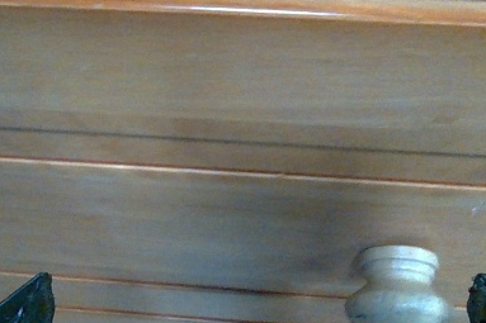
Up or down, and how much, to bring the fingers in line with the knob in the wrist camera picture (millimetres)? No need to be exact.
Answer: Down: 8mm
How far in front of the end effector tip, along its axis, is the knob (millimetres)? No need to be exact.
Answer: 6mm
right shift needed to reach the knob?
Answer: Yes
